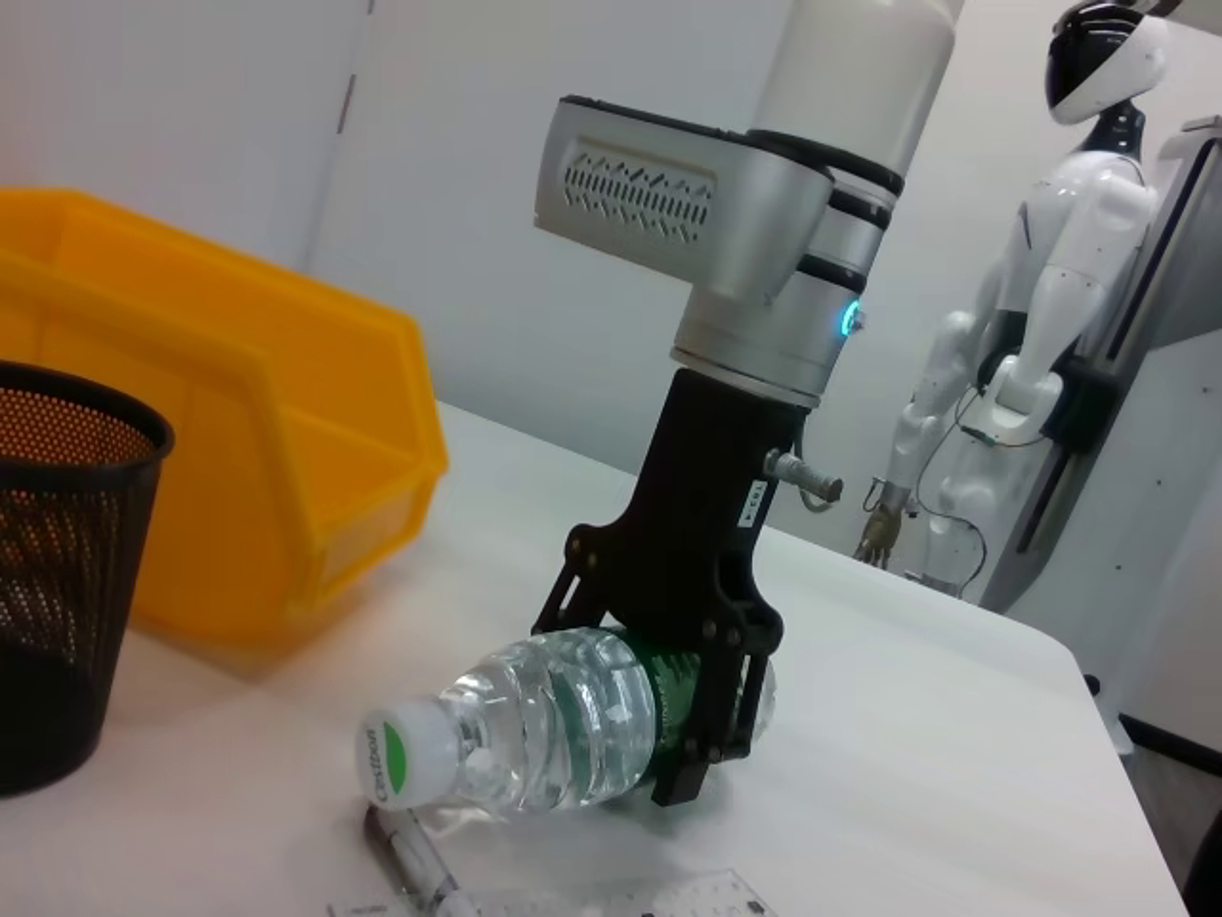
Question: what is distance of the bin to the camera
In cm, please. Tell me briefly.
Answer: The bin is at a depth of 41.8 cm.

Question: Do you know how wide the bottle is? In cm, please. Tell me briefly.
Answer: The width across the bottle works out to 5.2 cm.

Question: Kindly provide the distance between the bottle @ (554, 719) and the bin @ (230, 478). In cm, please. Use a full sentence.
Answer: The real-world distance between the bottle and the bin is approximately 14.9 cm.

